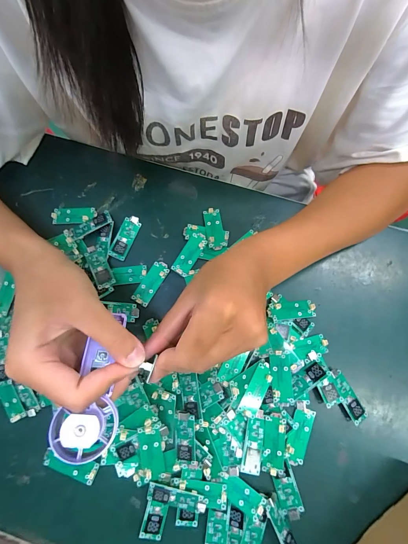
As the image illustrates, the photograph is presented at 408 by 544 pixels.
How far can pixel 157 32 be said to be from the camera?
0.623 feet

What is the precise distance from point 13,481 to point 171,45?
15.43 inches

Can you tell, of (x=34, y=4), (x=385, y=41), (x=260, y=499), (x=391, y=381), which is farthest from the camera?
(x=391, y=381)

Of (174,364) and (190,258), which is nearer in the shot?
(174,364)

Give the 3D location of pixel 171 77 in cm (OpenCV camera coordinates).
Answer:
(-2.6, -15.6, 21.8)

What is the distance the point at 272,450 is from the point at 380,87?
0.328 m

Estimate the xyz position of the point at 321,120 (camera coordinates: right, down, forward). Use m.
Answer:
(0.118, -0.153, 0.274)

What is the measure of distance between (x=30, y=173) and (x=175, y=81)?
0.222 meters

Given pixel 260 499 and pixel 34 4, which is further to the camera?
pixel 260 499

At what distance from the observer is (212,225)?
0.312 metres

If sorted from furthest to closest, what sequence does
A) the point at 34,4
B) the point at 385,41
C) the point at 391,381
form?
the point at 391,381, the point at 385,41, the point at 34,4

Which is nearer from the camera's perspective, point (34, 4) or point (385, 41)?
point (34, 4)

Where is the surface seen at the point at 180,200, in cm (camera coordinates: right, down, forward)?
(-2.8, -8.6, 32.5)

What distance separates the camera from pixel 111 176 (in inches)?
13.10

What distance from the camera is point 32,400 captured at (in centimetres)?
26.2

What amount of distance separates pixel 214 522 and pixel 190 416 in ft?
0.314

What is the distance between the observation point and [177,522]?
240 millimetres

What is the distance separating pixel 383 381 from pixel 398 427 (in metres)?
0.041

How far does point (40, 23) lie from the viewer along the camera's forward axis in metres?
0.180

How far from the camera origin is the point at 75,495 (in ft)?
0.824

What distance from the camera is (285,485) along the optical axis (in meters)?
0.248

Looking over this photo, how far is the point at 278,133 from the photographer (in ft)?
0.935

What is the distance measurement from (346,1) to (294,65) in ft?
0.147
